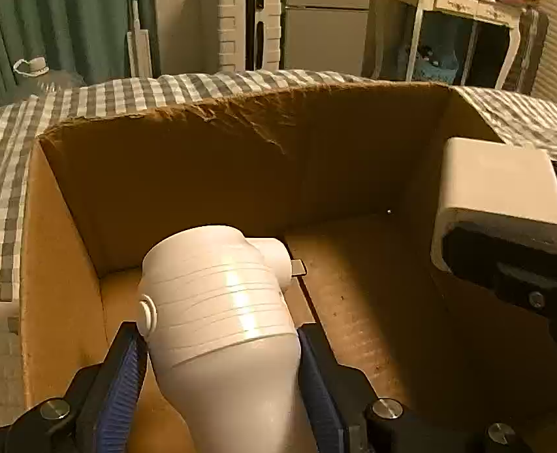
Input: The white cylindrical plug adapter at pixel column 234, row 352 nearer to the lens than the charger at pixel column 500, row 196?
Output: Yes
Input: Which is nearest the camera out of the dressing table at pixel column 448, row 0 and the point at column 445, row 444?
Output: The point at column 445, row 444, I think.
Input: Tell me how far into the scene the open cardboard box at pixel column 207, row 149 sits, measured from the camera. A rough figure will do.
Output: Close to 18 centimetres.
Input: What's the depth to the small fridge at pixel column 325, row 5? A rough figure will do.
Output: Roughly 155 centimetres from the viewpoint.
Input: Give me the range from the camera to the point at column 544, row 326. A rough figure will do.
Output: Somewhere near 17 centimetres.
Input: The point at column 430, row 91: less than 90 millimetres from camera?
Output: No
